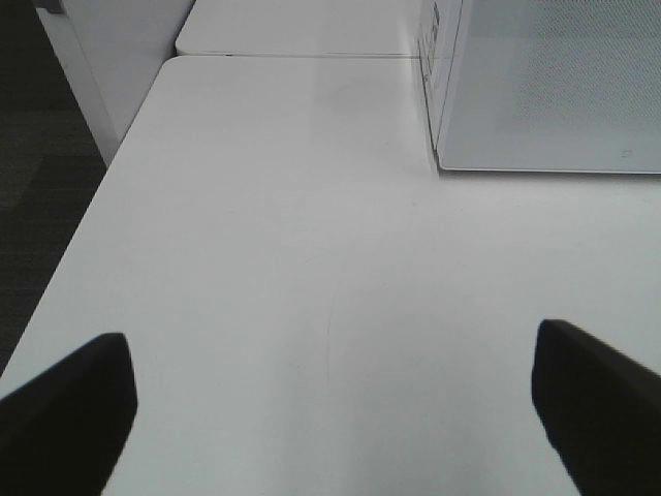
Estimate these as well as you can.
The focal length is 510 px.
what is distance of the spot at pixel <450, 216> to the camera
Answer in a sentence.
In this image, the depth of the spot at pixel <450, 216> is roughly 19.5 in.

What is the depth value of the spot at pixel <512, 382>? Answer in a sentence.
The scene depth at the spot at pixel <512, 382> is 14.9 in.

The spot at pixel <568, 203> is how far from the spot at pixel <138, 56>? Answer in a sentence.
Measured in 3D, the distance from the spot at pixel <138, 56> to the spot at pixel <568, 203> is 20.2 in.

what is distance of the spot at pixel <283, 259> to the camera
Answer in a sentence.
The estimated depth of the spot at pixel <283, 259> from the camera is 18.1 in.

